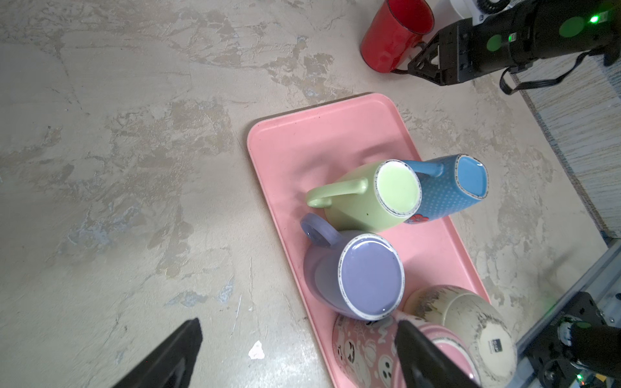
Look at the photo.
**If the gripper heads right from where it is now, is it moving toward the blue mug seen at 451,177? Answer in JSON.**
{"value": true}

**Would the gripper's fingertips need to travel 15 inches or less in a straight line to reach the green mug seen at 372,199? Answer in JSON.**
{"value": true}

**The red mug seen at 406,33 doesn't move, so does the green mug seen at 372,199 have to travel farther from the camera or closer to the camera to get to it? Answer in JSON.**
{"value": "farther"}

**Is the Euclidean distance from the gripper fingertips to the pink tray seen at 307,146 at most 20 inches? Answer in JSON.**
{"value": true}

**Keeping the red mug seen at 406,33 where it is, which way must the pink tray seen at 307,146 be moved to reach it, right or left? Answer in JSON.**
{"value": "right"}

